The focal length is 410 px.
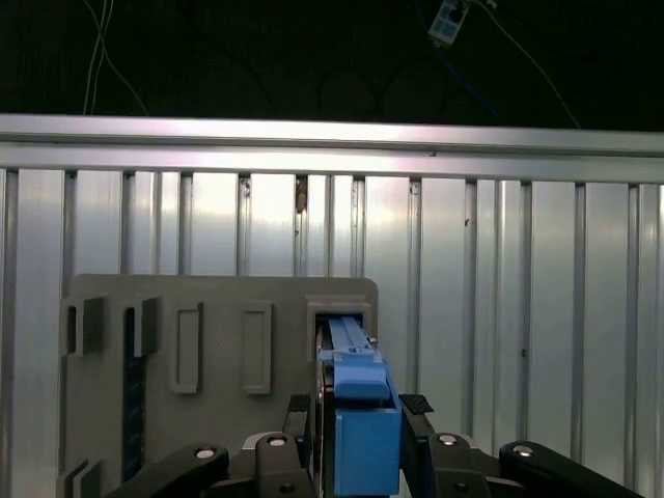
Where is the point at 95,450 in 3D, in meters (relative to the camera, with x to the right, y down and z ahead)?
(-0.157, 0.132, 0.274)

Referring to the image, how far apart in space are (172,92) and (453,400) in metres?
1.105

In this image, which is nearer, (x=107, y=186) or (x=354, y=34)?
(x=107, y=186)

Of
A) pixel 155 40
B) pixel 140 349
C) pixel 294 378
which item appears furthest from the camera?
pixel 155 40

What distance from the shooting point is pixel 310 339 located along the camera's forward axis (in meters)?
0.251

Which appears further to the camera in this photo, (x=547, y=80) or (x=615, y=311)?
(x=547, y=80)

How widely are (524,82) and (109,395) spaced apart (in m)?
1.232

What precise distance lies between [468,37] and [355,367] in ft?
4.051

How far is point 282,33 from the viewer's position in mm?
1111

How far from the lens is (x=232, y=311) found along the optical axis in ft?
0.904

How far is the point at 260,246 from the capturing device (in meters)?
0.287

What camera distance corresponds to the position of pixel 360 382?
4.78 inches

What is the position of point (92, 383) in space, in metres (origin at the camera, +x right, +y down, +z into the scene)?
(-0.159, 0.087, 0.274)

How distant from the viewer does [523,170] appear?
292mm

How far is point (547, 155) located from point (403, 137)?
105 mm

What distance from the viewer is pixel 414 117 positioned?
1.116m

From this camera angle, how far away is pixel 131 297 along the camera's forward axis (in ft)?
0.900

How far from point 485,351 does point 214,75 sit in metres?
1.073

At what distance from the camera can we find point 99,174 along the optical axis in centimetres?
28.3

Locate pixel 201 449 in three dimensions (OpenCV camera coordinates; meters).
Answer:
(-0.037, 0.057, 0.119)

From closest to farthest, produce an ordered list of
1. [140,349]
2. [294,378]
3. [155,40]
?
1. [140,349]
2. [294,378]
3. [155,40]

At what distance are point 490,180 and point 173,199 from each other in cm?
22.3

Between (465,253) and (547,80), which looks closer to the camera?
(465,253)
